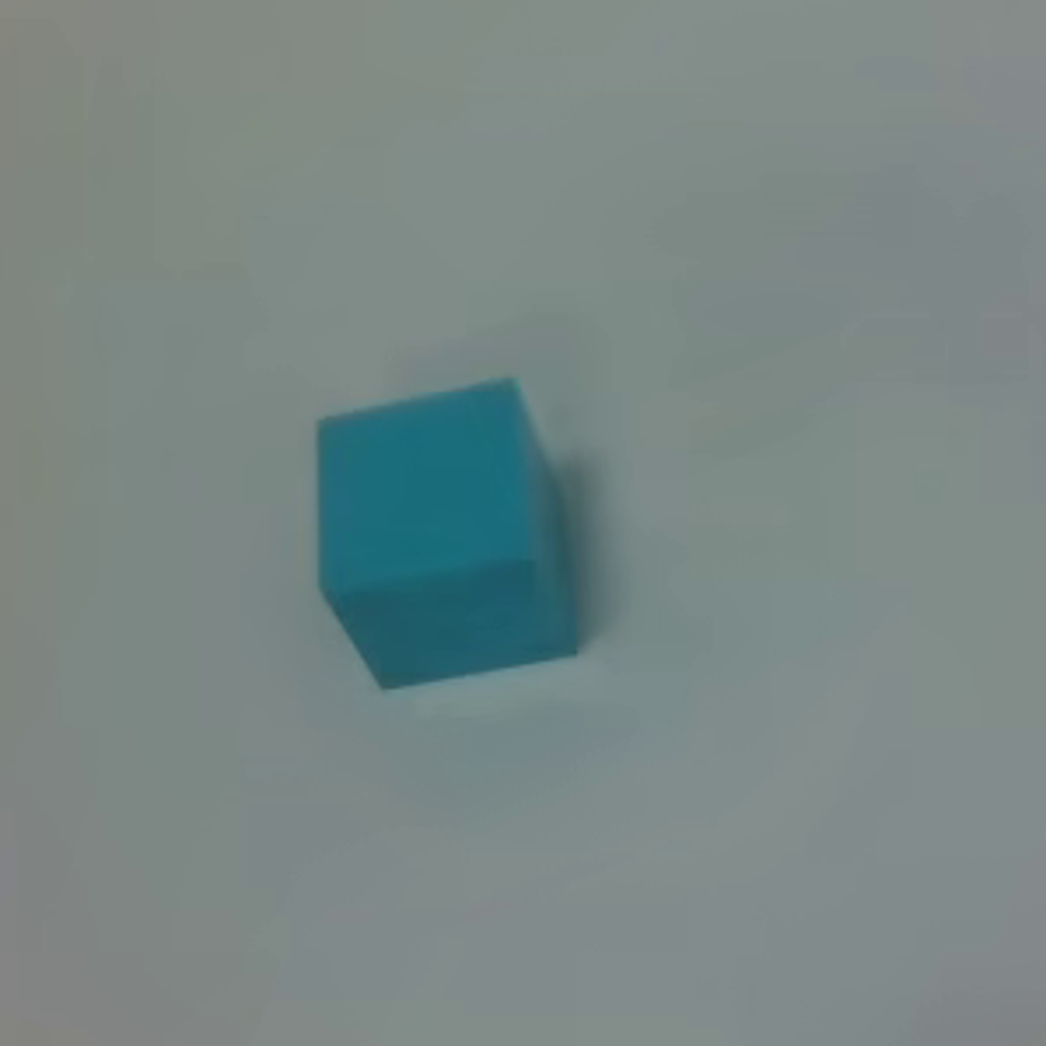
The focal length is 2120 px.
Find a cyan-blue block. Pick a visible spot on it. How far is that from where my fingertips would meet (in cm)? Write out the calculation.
Where the fingertips would meet: at (516, 981), depth ≈ 12.0 cm
Cyan-blue block: at (446, 571), depth ≈ 36.3 cm
Ahead = object depth - fingertip depth = 36.3 - 12.0 = 24.3 cm
Right of the fingertips ≈ -0.7 cm
Down from the fingertips ≈ -0.9 cm
Total distance = √(ahead² + right² + down²) = √(24.3² + (-0.7)² + (-0.9)²) = 24.3 cm
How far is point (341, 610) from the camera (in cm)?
37.1
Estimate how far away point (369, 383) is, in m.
0.45
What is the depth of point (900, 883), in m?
0.36
